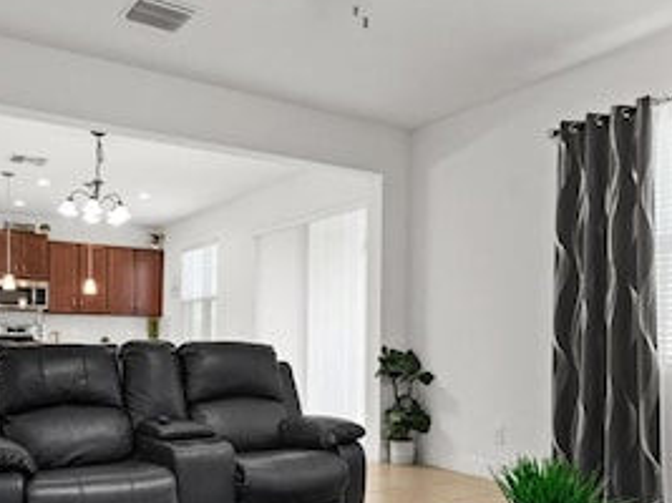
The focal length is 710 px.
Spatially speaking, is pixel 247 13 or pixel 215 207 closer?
pixel 247 13

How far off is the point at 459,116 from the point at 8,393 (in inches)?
151

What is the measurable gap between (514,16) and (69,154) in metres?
4.41

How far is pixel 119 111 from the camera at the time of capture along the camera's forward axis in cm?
465

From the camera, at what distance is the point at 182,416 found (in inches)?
138

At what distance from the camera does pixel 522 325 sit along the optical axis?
16.0 feet

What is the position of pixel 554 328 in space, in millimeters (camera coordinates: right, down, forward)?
(1375, 500, 4477)

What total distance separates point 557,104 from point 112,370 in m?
3.28

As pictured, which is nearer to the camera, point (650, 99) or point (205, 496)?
point (205, 496)

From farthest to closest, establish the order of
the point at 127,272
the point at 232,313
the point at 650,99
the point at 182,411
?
the point at 127,272
the point at 232,313
the point at 650,99
the point at 182,411

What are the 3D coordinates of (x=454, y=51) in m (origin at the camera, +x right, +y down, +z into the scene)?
(0.71, -1.18, 4.51)

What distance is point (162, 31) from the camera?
167 inches

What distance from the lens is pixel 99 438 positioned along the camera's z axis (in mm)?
3157

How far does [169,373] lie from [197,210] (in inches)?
238

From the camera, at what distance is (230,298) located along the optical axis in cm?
868

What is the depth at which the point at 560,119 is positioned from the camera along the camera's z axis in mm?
4810

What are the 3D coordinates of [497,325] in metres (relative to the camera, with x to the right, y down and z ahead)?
(1.14, 0.55, 5.06)

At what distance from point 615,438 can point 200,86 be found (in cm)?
347

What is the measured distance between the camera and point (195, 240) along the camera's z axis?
384 inches

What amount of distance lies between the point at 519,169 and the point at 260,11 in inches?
82.7

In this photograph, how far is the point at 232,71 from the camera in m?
4.83

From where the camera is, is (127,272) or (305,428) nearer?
(305,428)

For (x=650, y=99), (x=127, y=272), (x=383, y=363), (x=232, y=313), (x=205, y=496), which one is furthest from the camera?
(x=127, y=272)
